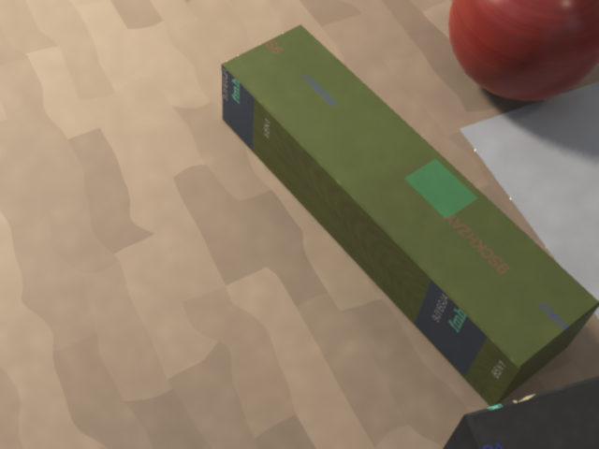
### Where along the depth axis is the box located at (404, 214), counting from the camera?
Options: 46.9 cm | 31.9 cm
31.9 cm

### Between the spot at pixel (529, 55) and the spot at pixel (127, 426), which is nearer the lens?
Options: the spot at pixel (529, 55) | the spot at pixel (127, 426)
the spot at pixel (127, 426)

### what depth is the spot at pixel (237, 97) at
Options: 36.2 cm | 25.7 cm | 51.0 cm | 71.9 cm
36.2 cm

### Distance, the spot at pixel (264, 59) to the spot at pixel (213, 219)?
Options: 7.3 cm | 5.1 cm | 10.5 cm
7.3 cm

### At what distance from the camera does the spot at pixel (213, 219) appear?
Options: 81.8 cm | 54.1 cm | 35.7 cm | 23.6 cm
35.7 cm

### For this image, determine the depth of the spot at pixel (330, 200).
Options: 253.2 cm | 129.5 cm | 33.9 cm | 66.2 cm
33.9 cm

